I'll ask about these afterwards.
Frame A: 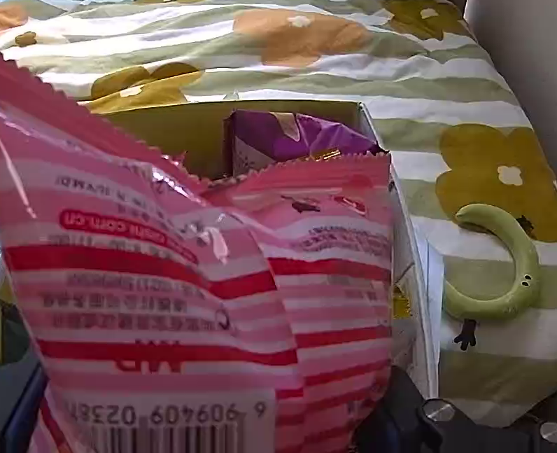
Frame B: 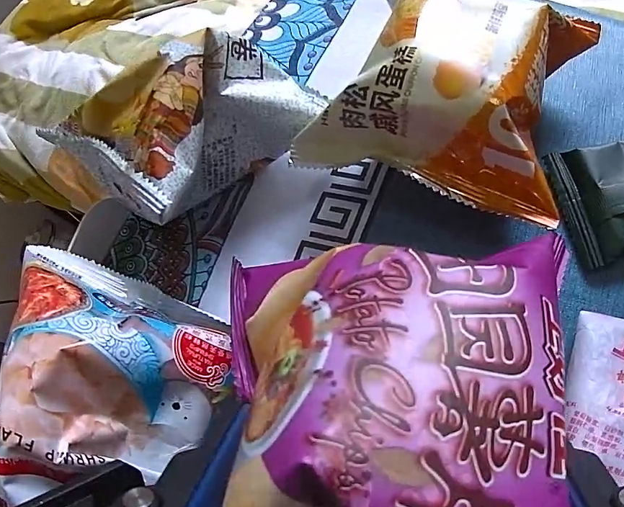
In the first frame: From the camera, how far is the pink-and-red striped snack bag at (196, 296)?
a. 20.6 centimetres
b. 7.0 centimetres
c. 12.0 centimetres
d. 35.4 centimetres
b. 7.0 centimetres
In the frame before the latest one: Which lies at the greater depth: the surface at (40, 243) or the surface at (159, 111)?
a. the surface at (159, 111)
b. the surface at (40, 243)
a. the surface at (159, 111)
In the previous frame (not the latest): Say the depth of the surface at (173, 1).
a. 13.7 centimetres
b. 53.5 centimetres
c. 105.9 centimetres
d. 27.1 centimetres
c. 105.9 centimetres
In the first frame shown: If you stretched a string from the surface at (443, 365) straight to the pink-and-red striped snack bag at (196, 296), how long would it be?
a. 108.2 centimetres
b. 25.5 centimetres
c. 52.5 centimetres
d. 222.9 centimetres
c. 52.5 centimetres
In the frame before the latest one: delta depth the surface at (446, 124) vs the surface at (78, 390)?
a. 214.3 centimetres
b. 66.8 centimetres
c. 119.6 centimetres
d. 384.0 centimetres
b. 66.8 centimetres
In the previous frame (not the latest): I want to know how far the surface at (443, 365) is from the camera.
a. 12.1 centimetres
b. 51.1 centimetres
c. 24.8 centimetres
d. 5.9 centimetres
b. 51.1 centimetres
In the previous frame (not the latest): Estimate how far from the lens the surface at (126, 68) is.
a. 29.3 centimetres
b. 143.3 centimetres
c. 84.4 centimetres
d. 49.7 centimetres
c. 84.4 centimetres
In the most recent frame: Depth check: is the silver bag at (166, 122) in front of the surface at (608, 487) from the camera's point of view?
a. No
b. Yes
a. No
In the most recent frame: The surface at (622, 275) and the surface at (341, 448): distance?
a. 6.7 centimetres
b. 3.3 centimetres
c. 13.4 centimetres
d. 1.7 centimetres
c. 13.4 centimetres
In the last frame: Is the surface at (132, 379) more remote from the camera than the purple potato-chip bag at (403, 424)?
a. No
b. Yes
b. Yes
